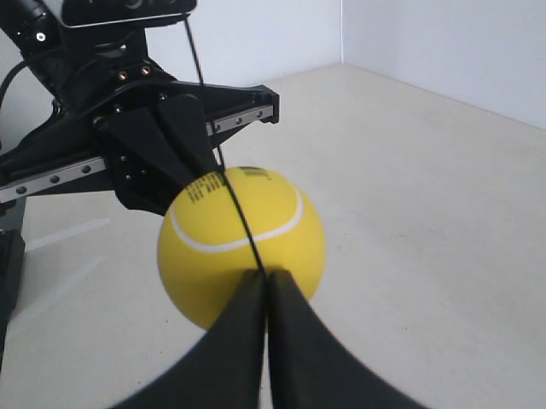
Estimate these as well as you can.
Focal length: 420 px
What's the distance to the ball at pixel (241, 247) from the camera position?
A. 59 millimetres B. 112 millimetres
B.
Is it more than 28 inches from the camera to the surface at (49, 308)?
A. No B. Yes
A.
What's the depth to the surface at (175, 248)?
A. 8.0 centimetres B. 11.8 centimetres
B.
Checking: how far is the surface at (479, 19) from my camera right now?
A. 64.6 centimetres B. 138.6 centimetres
A.
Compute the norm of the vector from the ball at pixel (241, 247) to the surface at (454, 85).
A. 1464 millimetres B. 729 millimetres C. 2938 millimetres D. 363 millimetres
B.
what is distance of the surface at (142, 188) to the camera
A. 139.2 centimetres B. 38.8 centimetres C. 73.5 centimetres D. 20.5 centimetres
D.
